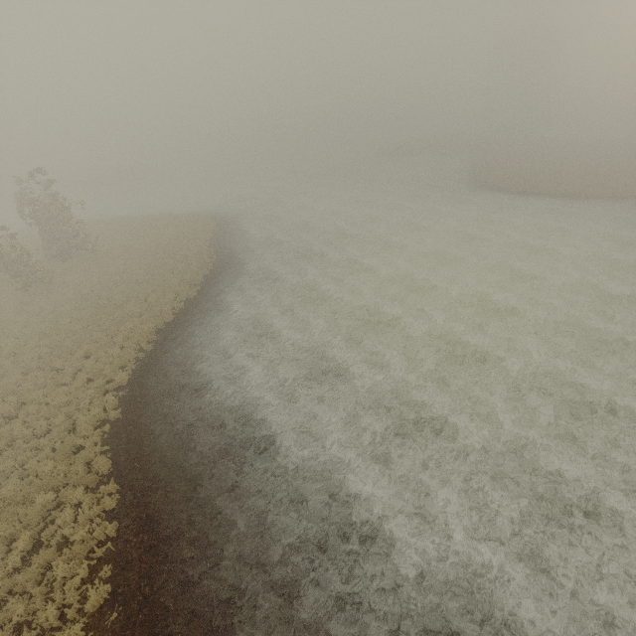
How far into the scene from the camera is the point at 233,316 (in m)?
20.8

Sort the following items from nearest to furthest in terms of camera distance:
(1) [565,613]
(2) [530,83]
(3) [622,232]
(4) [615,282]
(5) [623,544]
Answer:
1. (1) [565,613]
2. (5) [623,544]
3. (4) [615,282]
4. (3) [622,232]
5. (2) [530,83]

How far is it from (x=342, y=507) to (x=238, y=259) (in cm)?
2194

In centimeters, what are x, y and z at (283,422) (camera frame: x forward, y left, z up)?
(1377, 148, -454)

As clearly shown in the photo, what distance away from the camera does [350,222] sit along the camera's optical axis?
34281mm

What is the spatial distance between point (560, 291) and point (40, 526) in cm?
2858

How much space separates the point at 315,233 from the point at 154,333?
18.7m

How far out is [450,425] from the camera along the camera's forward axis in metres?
13.2

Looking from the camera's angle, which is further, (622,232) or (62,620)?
(622,232)

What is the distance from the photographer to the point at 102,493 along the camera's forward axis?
11.7m

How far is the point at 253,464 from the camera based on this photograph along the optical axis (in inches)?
482

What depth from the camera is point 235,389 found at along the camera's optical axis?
15547 millimetres

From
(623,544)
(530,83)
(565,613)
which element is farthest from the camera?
(530,83)

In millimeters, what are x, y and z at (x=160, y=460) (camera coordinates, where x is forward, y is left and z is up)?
(12609, 6246, -5655)

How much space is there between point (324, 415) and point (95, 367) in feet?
41.6

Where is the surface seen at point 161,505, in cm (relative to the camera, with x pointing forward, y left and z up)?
(1119, 551, -659)

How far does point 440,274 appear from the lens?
23.9 metres

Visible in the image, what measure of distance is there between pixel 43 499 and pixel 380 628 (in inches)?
459

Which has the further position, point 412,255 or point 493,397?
point 412,255

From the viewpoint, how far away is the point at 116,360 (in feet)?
55.8

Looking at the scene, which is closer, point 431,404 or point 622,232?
point 431,404

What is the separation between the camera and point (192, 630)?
848cm
